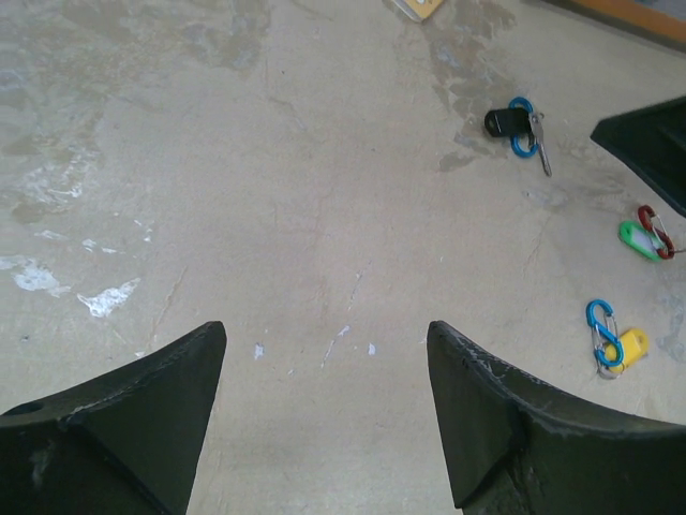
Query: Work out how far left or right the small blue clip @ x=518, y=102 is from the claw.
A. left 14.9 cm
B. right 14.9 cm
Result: B
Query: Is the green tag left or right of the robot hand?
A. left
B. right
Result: B
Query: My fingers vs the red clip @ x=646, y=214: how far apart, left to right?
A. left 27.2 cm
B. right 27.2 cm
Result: B
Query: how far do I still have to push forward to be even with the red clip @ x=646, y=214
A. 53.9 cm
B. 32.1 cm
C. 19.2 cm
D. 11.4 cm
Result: C
